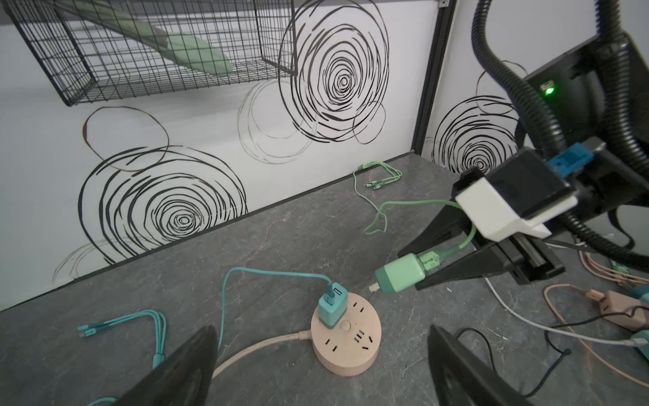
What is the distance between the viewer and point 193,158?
1.625 feet

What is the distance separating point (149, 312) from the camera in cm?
37.5

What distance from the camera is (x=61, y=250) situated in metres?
0.45

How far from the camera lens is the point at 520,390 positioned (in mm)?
284

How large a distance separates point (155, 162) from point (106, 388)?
355 millimetres

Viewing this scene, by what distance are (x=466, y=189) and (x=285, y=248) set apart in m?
0.39

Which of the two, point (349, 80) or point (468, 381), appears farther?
point (349, 80)

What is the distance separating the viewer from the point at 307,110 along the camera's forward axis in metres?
0.57

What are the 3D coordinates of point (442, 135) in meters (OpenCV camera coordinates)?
(0.395, -0.218, 0.745)

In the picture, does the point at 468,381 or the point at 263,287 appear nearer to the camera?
the point at 468,381

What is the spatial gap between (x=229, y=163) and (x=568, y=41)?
74.9 cm

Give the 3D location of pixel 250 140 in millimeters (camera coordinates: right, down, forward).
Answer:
(-169, -145, 538)

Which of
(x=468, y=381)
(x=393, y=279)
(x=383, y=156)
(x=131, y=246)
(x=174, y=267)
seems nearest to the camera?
(x=468, y=381)

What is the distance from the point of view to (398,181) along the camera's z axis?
0.65 m

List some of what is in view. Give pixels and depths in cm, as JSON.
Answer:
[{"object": "hub", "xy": [345, 337], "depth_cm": 31.2}, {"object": "teal plug", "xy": [331, 305], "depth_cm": 30.0}]

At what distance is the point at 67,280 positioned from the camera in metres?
0.46

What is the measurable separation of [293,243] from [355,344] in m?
0.24

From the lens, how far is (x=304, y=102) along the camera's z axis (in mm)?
559
